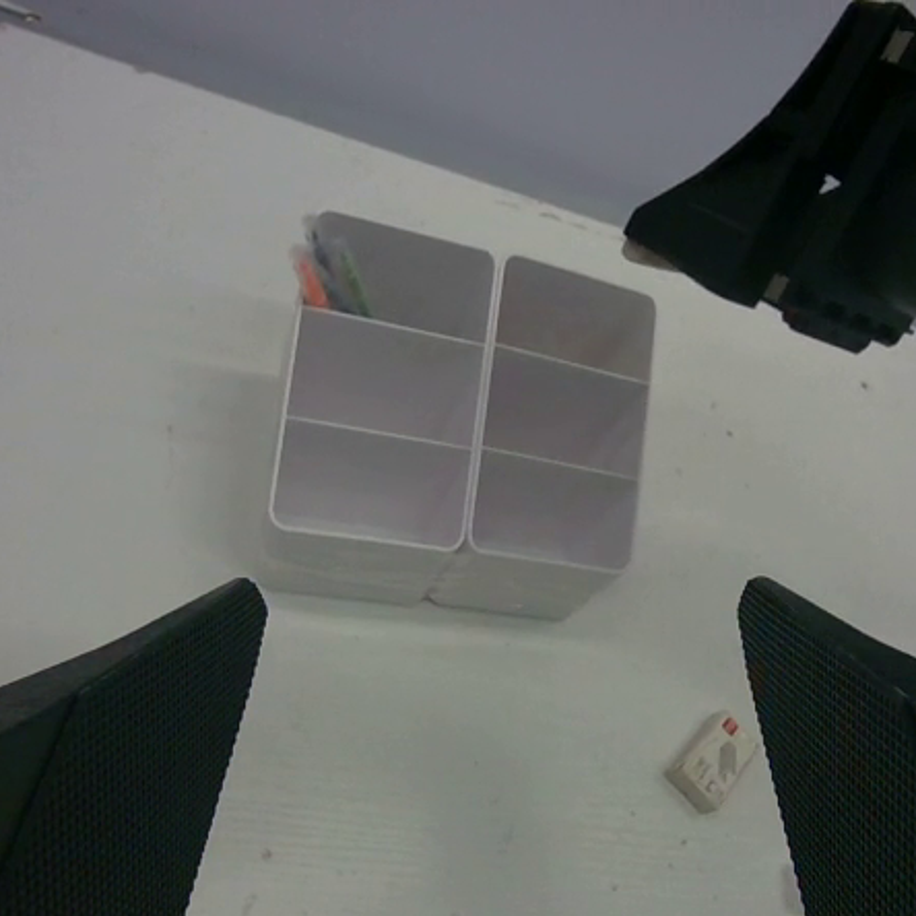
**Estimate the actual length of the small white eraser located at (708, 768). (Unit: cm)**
About 5.2 centimetres

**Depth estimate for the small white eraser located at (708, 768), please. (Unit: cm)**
About 45.1 centimetres

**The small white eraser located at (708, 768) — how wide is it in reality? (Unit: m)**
About 0.034 metres

